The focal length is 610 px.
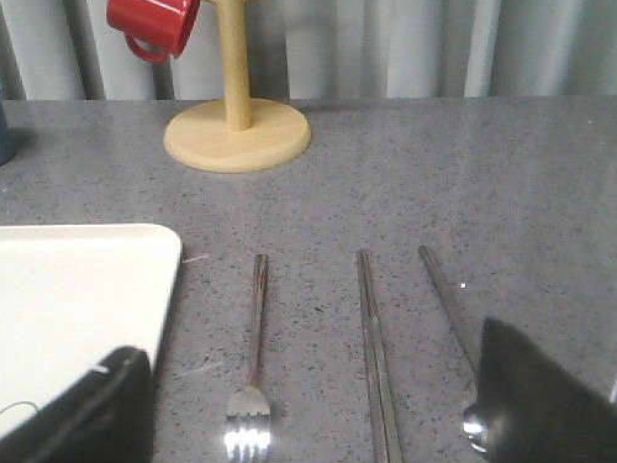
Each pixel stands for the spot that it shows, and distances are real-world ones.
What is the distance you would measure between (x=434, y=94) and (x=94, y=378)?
2.185 ft

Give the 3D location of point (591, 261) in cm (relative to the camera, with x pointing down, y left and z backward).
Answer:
(2.2, -21.1, -45.7)

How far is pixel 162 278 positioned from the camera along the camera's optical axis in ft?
1.44

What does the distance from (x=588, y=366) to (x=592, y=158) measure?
278 millimetres

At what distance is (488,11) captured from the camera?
2.123ft

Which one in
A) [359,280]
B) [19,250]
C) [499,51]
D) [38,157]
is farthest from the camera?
[499,51]

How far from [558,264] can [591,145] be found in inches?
8.41

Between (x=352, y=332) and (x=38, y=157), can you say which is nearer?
(x=352, y=332)

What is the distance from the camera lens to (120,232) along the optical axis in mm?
475

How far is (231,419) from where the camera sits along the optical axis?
34.4cm

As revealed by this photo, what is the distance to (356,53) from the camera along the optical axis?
0.69 m

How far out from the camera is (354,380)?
14.38 inches

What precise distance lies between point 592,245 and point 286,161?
277 millimetres

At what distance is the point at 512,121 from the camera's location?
0.65m

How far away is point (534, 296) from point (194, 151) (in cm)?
33.0

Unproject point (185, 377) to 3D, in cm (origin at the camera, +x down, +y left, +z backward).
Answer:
(8.8, 7.4, -36.8)

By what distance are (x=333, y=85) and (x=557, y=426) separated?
2.152 ft

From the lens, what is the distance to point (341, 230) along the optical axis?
0.49m

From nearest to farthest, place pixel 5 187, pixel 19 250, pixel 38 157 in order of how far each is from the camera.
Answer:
pixel 19 250
pixel 5 187
pixel 38 157

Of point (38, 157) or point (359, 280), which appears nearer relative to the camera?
point (359, 280)

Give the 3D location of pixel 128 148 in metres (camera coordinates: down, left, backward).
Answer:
(-0.082, 0.179, -0.605)

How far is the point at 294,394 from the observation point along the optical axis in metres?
0.36

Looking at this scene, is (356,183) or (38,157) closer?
(356,183)
